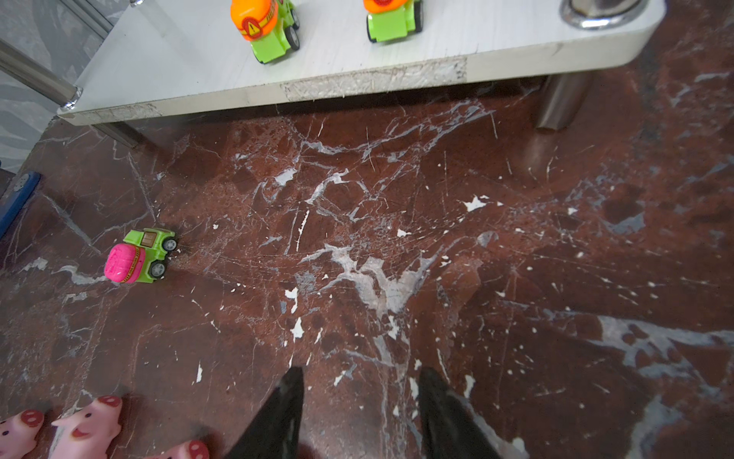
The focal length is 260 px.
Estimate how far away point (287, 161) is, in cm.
23.9
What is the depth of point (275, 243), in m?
0.210
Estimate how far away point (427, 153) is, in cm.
19.4
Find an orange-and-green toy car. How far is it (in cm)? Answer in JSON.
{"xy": [266, 20], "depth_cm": 15.4}
